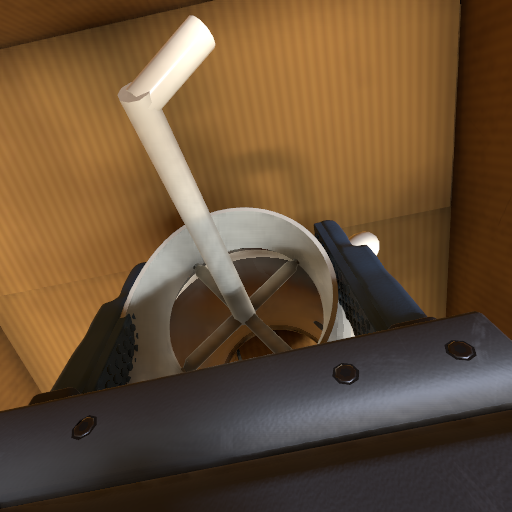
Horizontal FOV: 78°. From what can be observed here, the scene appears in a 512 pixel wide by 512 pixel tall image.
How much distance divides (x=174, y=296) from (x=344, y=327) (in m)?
0.077

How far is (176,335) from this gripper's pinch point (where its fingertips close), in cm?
9.9

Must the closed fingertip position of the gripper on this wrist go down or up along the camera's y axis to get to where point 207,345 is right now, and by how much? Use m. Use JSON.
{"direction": "down", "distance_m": 0.034}

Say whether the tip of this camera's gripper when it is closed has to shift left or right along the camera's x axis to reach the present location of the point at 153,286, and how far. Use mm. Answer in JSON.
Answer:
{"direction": "left", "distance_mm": 32}

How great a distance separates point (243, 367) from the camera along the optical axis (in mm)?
64

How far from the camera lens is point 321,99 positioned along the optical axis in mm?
283

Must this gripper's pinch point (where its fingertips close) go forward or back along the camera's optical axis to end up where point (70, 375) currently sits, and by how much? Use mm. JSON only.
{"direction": "back", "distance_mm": 61}

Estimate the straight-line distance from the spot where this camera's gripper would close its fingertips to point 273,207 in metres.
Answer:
0.177

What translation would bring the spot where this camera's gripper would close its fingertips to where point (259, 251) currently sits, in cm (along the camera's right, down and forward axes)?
(1.1, -0.4, 4.0)

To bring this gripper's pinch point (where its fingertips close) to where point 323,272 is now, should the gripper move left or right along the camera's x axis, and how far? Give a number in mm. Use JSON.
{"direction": "right", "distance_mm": 34}

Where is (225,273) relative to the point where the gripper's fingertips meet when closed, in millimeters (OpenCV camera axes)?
(0, 3, -60)

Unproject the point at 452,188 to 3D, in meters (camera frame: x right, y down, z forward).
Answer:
(0.203, -0.070, 0.324)

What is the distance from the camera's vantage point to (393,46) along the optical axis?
10.62 inches

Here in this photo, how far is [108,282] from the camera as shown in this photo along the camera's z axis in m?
0.348

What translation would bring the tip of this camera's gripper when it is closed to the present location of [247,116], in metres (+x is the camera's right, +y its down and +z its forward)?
(0.001, -0.129, 0.134)

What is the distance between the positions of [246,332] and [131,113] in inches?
12.86

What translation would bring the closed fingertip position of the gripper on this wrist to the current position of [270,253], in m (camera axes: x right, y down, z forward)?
(0.018, -0.003, 0.045)

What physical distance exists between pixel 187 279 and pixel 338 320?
7.7 cm

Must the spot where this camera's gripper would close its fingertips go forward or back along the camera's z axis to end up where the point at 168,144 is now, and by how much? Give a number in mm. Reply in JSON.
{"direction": "back", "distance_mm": 99}

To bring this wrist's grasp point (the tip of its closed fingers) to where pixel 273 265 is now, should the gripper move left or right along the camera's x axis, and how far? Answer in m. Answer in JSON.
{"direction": "right", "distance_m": 0.022}
